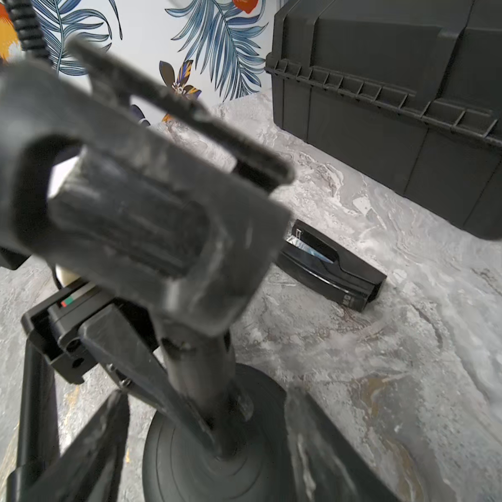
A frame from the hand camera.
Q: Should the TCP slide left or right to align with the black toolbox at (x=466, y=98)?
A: Right, that's it.
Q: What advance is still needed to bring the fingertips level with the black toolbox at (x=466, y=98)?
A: That'd be 22 cm.
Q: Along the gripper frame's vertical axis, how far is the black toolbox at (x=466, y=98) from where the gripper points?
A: About 9 cm up.
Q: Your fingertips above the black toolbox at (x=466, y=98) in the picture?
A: No.
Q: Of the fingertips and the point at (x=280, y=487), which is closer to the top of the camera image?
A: The fingertips are closer to the top edge than the point at (x=280, y=487).
